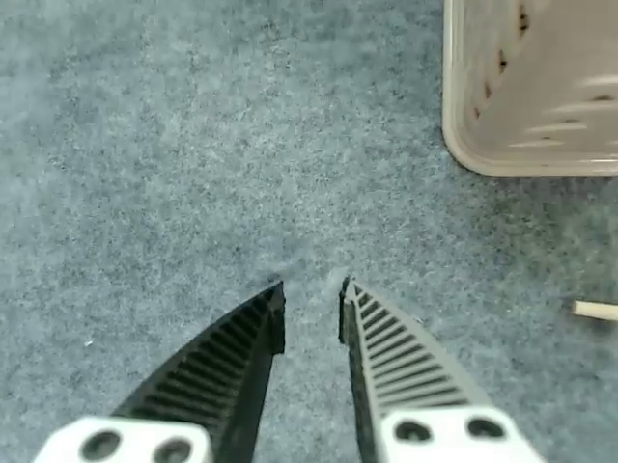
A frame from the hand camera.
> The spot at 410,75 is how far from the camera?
15.7 cm
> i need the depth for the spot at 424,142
15.4 cm
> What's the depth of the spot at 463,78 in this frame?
14.3 cm
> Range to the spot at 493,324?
14.5 cm
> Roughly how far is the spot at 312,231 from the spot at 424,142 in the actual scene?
5.1 cm
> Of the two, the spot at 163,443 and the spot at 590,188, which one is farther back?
The spot at 590,188
